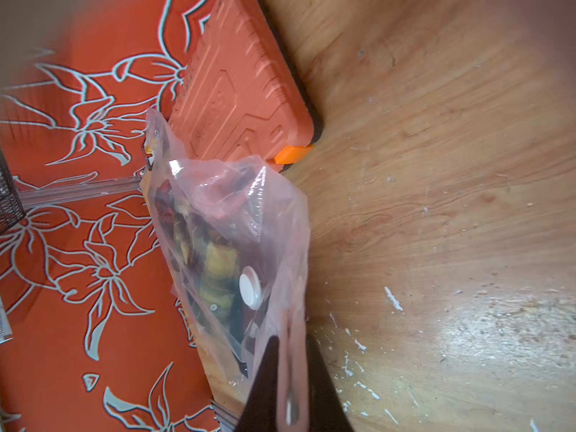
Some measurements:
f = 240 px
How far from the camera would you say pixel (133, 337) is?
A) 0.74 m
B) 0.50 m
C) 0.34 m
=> A) 0.74 m
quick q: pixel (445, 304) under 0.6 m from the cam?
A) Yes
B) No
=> A) Yes
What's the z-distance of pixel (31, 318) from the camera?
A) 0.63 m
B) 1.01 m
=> A) 0.63 m
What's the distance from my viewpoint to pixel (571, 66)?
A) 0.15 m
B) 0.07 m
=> A) 0.15 m
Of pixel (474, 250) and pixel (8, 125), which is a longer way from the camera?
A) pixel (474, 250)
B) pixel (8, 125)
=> B) pixel (8, 125)
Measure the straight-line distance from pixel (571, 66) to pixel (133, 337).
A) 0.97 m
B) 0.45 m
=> A) 0.97 m
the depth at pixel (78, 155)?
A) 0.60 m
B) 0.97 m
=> A) 0.60 m
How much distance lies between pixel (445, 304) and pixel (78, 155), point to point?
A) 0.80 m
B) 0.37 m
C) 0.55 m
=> A) 0.80 m
